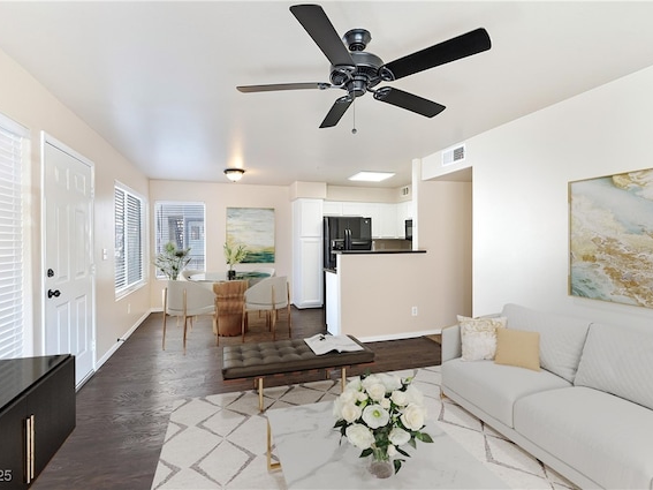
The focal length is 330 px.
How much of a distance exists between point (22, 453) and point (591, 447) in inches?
103

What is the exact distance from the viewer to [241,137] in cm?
368

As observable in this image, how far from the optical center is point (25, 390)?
4.53ft

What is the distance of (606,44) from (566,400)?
7.08 feet

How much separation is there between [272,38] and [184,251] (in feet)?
15.3

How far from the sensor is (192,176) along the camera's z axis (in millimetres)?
5856

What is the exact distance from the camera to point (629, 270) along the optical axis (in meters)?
2.49

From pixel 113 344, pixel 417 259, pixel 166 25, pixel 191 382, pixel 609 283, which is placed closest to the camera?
pixel 166 25

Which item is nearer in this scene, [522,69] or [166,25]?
[166,25]

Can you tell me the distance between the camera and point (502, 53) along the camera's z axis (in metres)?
2.12

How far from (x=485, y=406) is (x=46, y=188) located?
12.1 feet

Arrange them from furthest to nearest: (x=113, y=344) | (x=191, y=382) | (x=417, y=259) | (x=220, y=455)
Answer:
(x=417, y=259), (x=113, y=344), (x=191, y=382), (x=220, y=455)

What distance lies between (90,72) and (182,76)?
2.02 ft

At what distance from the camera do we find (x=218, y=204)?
21.4 feet

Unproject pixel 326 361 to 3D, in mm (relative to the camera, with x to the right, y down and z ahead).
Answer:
(-4, 960, 2749)

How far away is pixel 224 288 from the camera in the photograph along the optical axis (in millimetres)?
4625

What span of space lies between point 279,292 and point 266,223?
2490mm

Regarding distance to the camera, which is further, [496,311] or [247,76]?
[496,311]

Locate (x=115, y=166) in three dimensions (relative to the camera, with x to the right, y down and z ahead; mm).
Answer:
(-2720, -1009, 4203)

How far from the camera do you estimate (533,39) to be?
1985 millimetres

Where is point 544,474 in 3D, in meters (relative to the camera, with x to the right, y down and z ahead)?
(1.27, 1.34, 1.99)

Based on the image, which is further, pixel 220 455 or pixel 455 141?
pixel 455 141

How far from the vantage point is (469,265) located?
512 cm
